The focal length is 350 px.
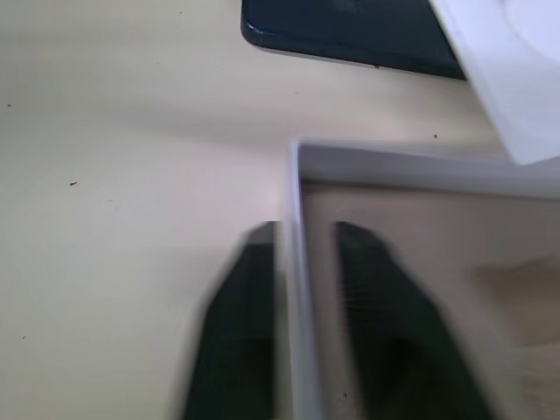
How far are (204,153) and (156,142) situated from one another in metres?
0.020

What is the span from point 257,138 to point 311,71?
0.059 meters

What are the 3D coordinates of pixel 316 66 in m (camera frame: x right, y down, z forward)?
(0.021, -0.076, 0.182)

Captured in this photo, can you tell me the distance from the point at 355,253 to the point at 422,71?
0.155 m

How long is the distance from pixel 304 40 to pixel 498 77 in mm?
103

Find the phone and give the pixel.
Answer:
[350,30]

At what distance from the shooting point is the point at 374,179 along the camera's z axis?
12.6 cm

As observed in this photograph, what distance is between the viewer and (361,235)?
0.087 m

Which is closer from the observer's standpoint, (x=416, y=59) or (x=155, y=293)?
(x=155, y=293)

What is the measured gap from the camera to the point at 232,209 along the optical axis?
12.7 centimetres

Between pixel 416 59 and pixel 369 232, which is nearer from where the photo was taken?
pixel 369 232

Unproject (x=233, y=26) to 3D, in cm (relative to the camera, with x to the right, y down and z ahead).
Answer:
(-2.3, -9.9, 18.6)

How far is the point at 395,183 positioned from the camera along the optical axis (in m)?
0.128

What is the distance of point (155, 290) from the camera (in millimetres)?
107

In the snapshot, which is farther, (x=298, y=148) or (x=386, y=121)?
(x=386, y=121)

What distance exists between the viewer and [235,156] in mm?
141

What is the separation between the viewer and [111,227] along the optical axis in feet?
0.388

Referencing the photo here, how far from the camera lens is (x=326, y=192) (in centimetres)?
12.2
